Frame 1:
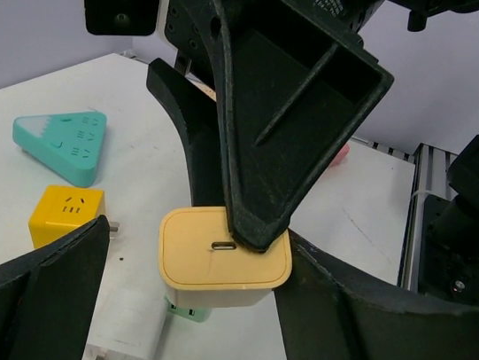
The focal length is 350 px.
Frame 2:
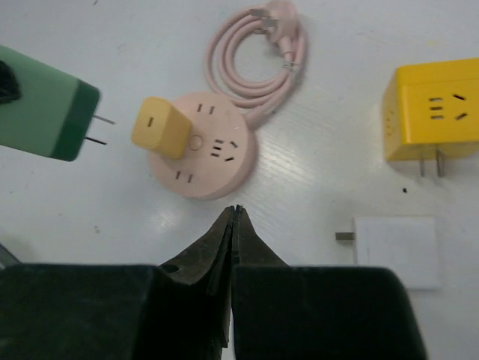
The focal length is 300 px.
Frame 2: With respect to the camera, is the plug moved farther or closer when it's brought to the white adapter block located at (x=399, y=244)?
farther
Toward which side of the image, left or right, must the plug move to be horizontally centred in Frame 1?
right
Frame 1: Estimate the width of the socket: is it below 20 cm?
yes
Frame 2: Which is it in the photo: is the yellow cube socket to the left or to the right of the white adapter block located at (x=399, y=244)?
left
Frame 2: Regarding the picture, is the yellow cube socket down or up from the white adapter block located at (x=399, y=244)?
up
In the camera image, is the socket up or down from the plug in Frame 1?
up
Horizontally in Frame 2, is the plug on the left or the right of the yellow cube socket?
left
